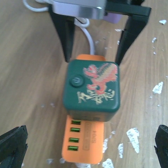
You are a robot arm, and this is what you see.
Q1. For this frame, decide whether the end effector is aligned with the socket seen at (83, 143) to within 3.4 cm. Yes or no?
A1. No

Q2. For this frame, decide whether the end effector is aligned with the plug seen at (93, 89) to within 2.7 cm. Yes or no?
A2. Yes

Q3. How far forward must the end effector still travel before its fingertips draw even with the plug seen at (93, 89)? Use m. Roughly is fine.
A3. 0.05

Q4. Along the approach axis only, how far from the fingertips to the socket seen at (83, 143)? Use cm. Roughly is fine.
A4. 5

